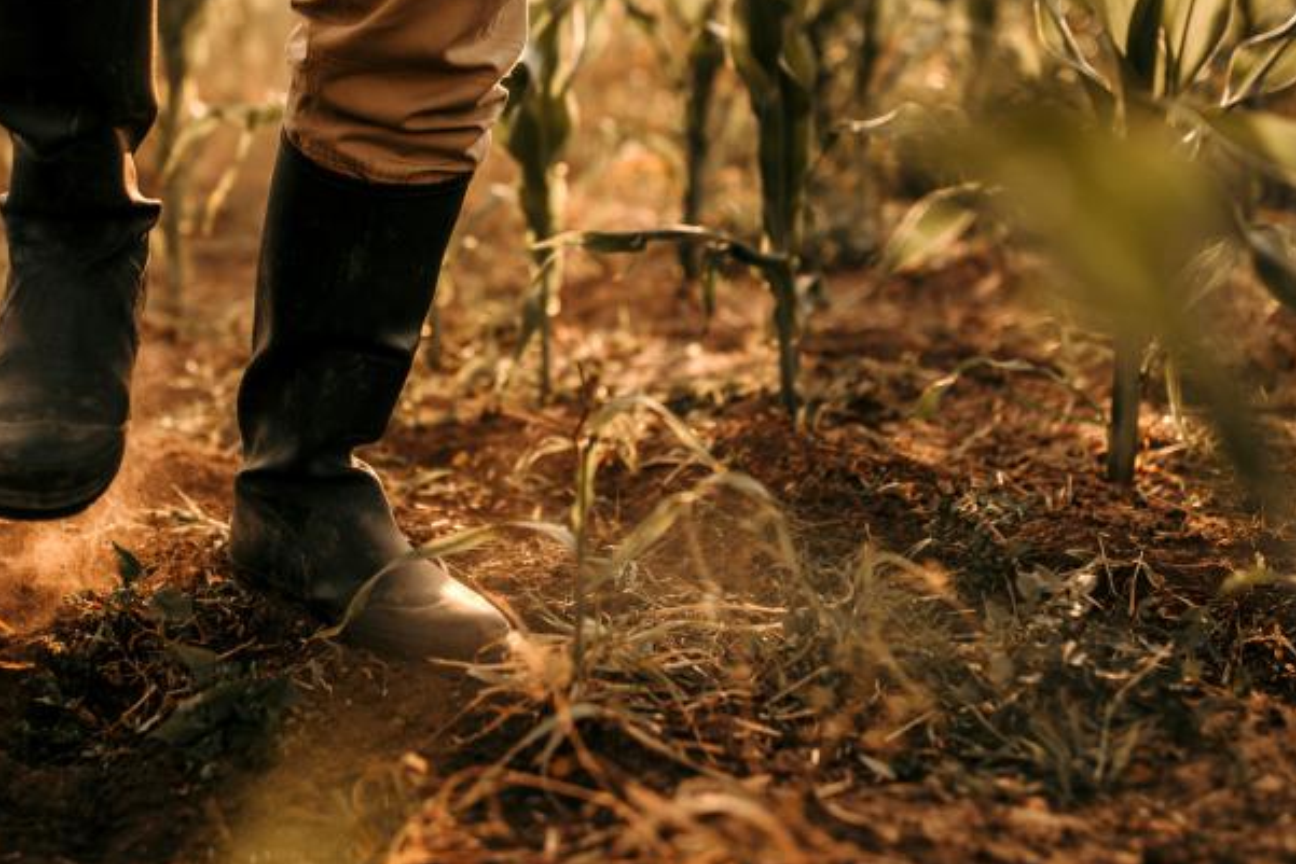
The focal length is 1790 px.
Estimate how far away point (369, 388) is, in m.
1.355
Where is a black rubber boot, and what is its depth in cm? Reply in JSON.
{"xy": [61, 223], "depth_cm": 136.4}
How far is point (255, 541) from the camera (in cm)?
136.9
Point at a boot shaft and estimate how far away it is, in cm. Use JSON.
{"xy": [335, 313], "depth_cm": 133.8}
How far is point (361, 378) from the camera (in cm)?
134.9
